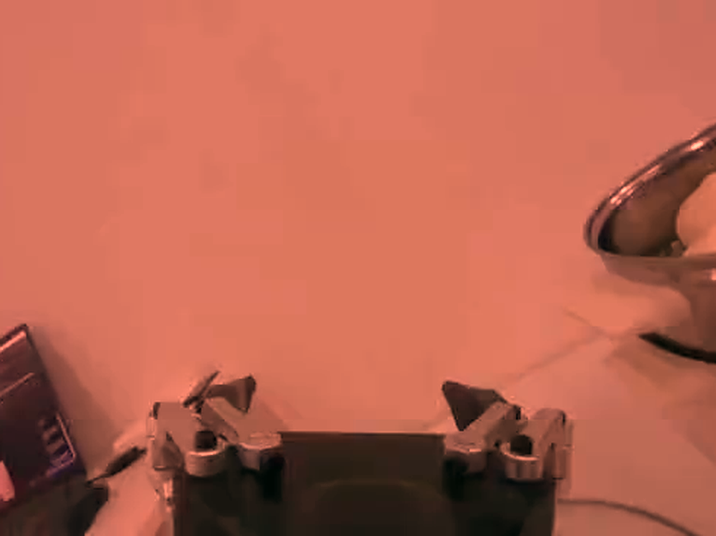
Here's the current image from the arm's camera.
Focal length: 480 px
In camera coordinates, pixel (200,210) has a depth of 67.4 centimeters.
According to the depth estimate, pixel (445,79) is 61.8 centimeters from the camera.
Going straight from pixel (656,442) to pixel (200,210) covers 59.9 centimeters.
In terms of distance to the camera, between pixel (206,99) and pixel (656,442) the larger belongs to pixel (206,99).
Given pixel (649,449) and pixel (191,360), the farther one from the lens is pixel (191,360).
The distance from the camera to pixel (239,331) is 71.0 centimeters.
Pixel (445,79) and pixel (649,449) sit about 46.6 centimeters from each other.
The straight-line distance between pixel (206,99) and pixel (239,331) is 33.3 centimeters.
